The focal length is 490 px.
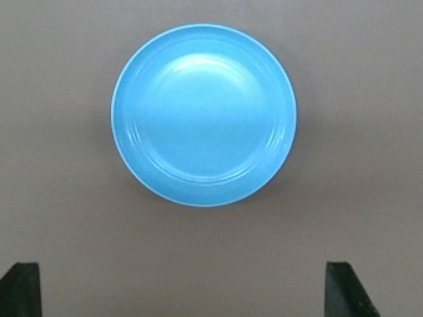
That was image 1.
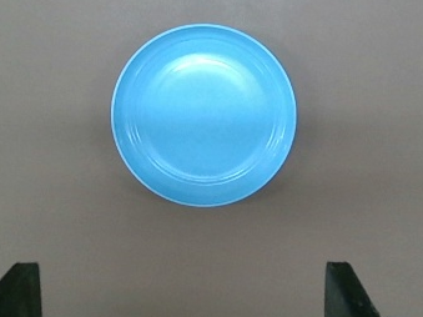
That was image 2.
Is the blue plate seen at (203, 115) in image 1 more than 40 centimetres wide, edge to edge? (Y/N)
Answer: N
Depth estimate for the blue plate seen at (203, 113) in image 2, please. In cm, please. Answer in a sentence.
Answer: The depth is 53.3 centimetres.
